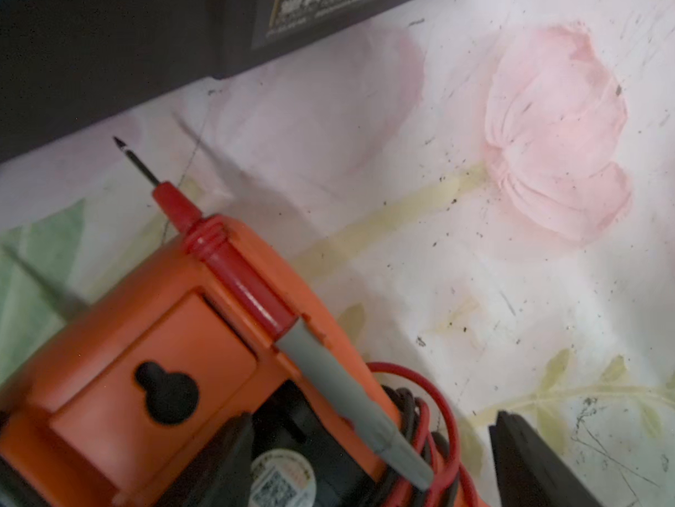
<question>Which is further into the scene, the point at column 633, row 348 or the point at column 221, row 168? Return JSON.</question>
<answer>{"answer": "point at column 633, row 348"}</answer>
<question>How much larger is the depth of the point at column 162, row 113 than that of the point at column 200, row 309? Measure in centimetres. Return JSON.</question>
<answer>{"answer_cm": 3.3}</answer>
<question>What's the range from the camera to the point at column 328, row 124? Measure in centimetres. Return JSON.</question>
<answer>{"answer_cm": 14.6}</answer>
